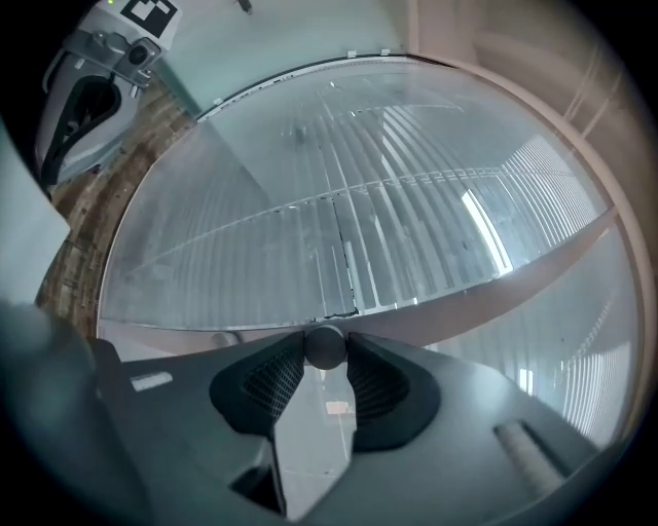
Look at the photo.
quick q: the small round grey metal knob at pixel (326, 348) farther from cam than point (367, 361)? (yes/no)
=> Yes
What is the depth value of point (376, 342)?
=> 0.085 m
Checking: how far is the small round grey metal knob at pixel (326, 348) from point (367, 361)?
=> 0.035 m
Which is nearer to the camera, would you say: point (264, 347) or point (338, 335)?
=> Point (264, 347)
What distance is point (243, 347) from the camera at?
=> 0.069 m
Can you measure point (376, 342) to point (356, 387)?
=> 0.045 m
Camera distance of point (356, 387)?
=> 0.093 m
